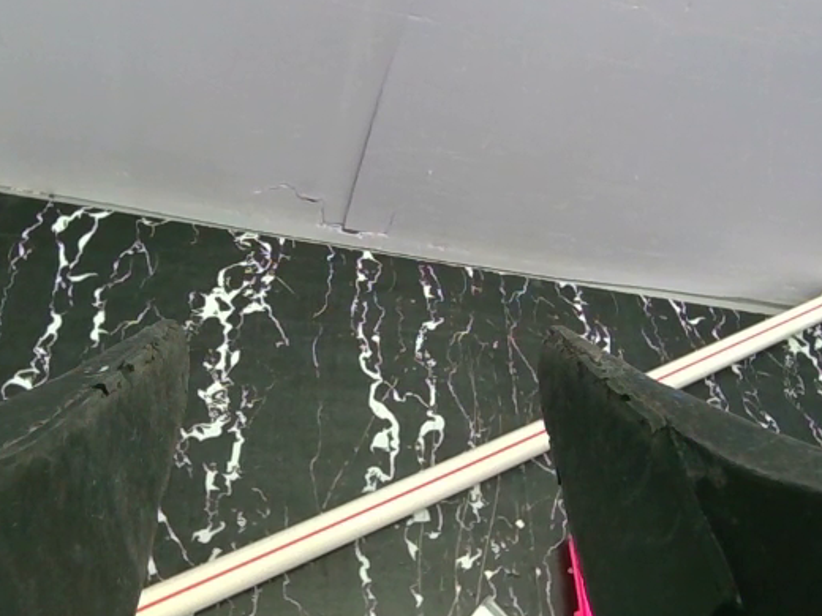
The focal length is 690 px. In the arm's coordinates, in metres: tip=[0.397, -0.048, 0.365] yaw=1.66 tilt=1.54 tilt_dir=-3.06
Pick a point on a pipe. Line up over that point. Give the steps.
Pipe: at (173, 599)
Where the gripper would land: below the picture
Gap right in the picture ≈ -0.044 m
Gap up in the picture ≈ 0.012 m
Picture right, in the arm's axes = (cos(yaw), sin(yaw)) = (cos(1.66), sin(1.66)) = (-0.089, 0.996)
Picture up, in the arm's axes = (-sin(yaw), cos(yaw)) = (-0.996, -0.089)
Move = gap right × picture right + gap up × picture up = -0.044 × (-0.089, 0.996) + 0.012 × (-0.996, -0.089) = (-0.008, -0.045) m
New position = tip + move = (0.397, -0.048) + (-0.008, -0.045) = (0.389, -0.093) m
Distance to move = √((-0.008)² + (-0.045)²) = 0.046 m
Lined up already (within 0.02 m)? 0.046 ≥ 0.02, so no
